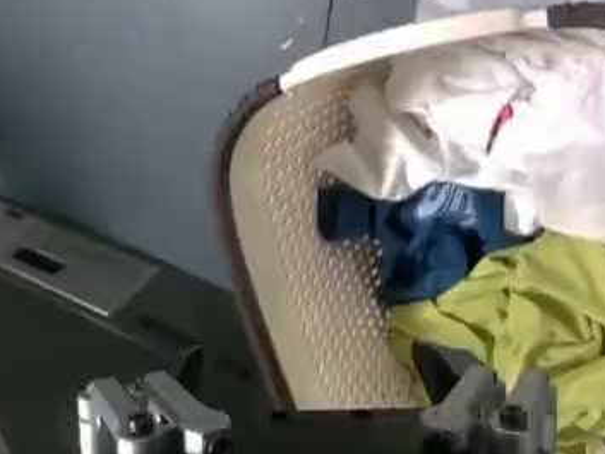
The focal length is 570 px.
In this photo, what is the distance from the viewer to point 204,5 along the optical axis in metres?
0.538

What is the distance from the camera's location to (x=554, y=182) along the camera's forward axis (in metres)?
0.392

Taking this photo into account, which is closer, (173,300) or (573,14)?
(573,14)

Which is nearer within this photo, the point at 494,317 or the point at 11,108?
the point at 494,317

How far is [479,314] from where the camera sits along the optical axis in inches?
18.94

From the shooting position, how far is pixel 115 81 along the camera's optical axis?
614mm

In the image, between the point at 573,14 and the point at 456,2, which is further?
the point at 456,2

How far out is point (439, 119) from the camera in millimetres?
418

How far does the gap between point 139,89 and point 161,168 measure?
0.296 feet

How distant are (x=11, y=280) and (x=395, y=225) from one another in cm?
41.7

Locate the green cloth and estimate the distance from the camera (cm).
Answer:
(544, 317), 44.1 cm

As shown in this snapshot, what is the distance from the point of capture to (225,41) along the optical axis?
54.5 cm

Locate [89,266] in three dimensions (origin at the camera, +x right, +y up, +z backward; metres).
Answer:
(-0.249, -0.046, -0.653)

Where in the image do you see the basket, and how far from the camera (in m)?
[269, 252], 0.414 m

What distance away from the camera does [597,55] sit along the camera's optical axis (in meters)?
0.344

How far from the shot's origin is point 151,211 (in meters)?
0.676

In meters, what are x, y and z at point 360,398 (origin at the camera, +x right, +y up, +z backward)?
(0.050, -0.148, -0.489)

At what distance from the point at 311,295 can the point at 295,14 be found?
0.827 feet

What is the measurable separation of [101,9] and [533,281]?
49.1 centimetres
